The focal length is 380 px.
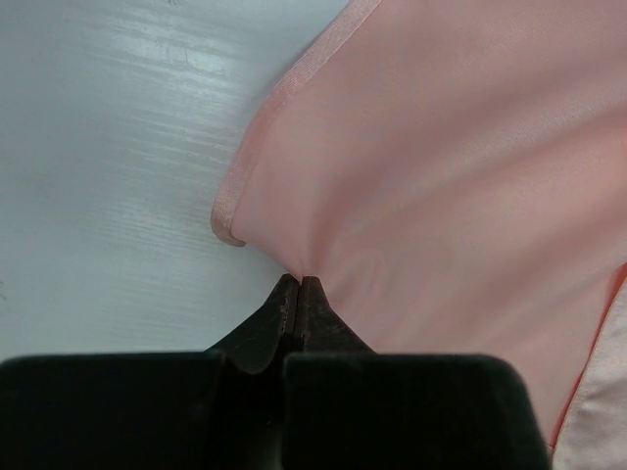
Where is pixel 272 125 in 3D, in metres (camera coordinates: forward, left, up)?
(0.150, 0.017, 0.045)

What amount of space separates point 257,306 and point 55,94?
0.116 metres

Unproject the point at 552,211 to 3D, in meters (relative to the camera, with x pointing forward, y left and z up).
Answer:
(0.173, -0.107, 0.013)

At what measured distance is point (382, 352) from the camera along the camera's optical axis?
19.5 centimetres

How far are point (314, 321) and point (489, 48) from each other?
0.124 meters

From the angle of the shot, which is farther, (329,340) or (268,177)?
(268,177)

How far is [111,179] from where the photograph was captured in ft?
0.498

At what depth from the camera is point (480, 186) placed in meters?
0.166

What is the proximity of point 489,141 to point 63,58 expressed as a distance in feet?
0.539

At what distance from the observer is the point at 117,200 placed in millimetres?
155

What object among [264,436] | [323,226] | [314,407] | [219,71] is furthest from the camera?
[323,226]

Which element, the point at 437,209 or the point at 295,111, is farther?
the point at 437,209

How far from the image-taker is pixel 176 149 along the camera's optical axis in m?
0.149

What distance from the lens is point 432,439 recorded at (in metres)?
0.029

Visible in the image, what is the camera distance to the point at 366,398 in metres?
0.031

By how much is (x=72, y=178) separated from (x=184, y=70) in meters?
0.062

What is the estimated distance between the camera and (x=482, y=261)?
180mm

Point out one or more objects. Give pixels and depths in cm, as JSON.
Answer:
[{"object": "cloth", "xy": [441, 176], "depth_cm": 16.1}]
